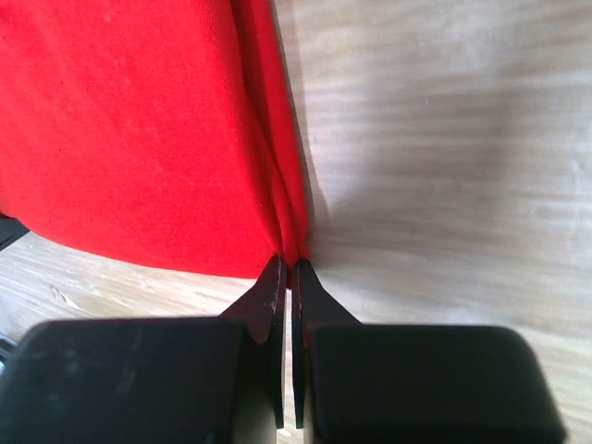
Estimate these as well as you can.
Prompt: Camera distance of point (203, 107)?
Response: 13.2 centimeters

Prompt: closer to camera: point (392, 387) or point (242, 288)?
Response: Point (392, 387)

Prompt: is the camera less than 38 centimeters away from point (240, 247)
Write 1 for yes and 0 for no.
Response: 1

